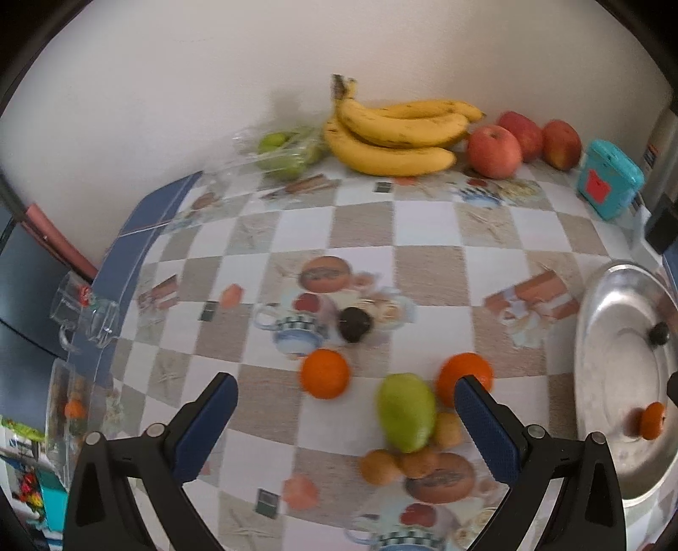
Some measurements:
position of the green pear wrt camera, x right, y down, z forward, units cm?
[3.8, 6.7, 14.1]
